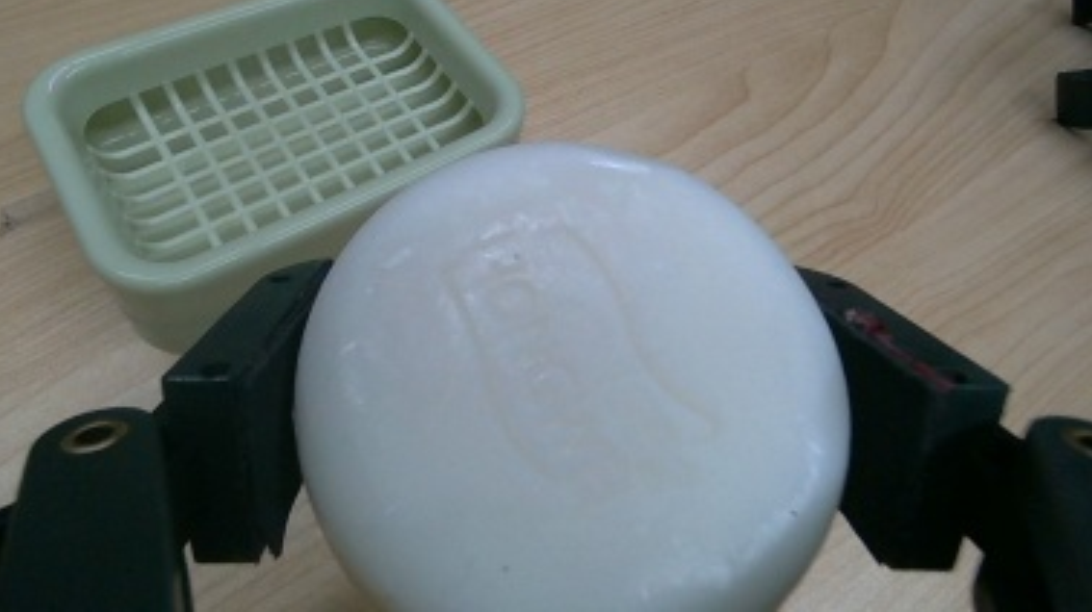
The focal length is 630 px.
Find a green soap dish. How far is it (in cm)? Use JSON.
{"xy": [232, 128], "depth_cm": 18.4}
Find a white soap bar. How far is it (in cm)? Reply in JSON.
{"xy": [573, 402], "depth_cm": 6.6}
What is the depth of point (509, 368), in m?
0.067
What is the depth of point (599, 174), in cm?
7.8
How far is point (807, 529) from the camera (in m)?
0.062
